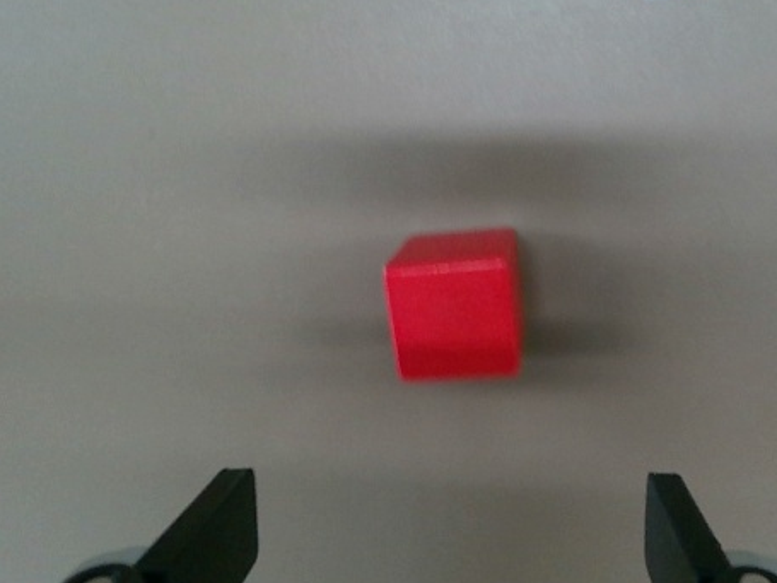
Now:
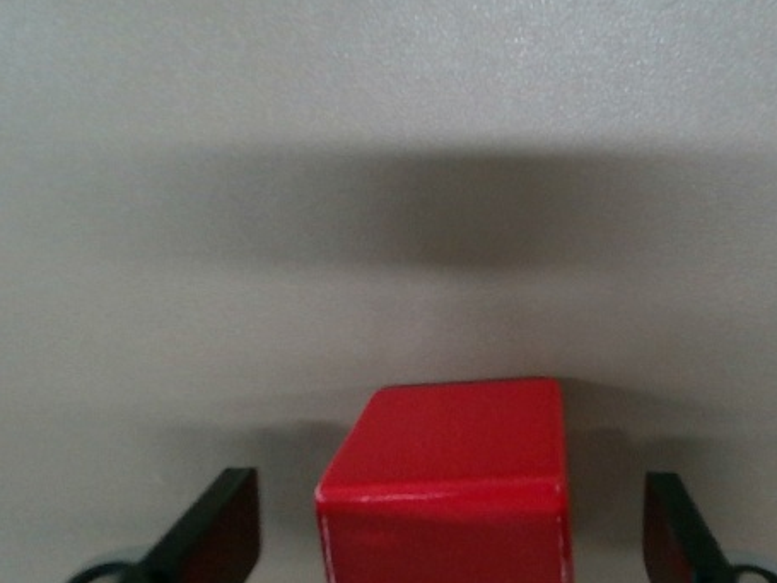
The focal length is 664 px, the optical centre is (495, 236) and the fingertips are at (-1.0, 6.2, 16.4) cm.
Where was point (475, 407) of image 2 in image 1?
[467, 240]
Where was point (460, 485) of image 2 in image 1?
[459, 265]
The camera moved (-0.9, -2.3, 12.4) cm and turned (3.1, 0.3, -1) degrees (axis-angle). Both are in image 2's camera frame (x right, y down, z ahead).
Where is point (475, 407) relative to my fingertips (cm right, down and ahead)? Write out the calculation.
Match in image 1: (467, 240)
Lens distortion: small
Without the rotation = (467, 240) rotated by (-3.1, -0.3, 1) degrees = (463, 275)
Parallax in y = 275 - 407 = -132 px
Pixels from centre = 275 - 236 = 39 px
Depth = (focal length * move down - pixels from centre * move ahead) / parallax = (664 * (-2.3) - 39 * 12.4) / (-132) = (-1527.2 - 483.6) / (-132) = -2010.8 / (-132) = 15.2 cm
Right of the camera = (x - centre x) * depth / focal length = (475 - 495) * 15.2 / 664 = -0.5 cm
Down from the camera = (y - centre y) * depth / focal length = (407 - 236) * 15.2 / 664 = 3.9 cm
Offset = (right, down, depth) - fingertips = (-0.5, 3.9, 15.2) - (-1.0, 6.2, 16.4) = (0.5, -2.3, -1.2) cm
Between the fingers? no
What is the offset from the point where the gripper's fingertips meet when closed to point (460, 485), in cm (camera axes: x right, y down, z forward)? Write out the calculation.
Match in image 1: (459, 265)
Lens distortion: small
Without the rotation = (459, 265) rotated by (-3.1, -0.3, 1) degrees = (455, 300)
Parallax in y = 300 - 485 = -185 px
Pixels from centre = 300 - 236 = 64 px
Depth = (focal length * move down - pixels from centre * move ahead) / parallax = (664 * (-2.3) - 64 * 12.4) / (-185) = (-1527.2 - 793.6) / (-185) = -2320.8 / (-185) = 12.5 cm
Right of the camera = (x - centre x) * depth / focal length = (460 - 495) * 12.5 / 664 = -0.7 cm
Down from the camera = (y - centre y) * depth / focal length = (485 - 236) * 12.5 / 664 = 4.7 cm
Offset = (right, down, depth) - fingertips = (-0.7, 4.7, 12.5) - (-1.0, 6.2, 16.4) = (0.3, -1.5, -3.9) cm
Between the fingers? no
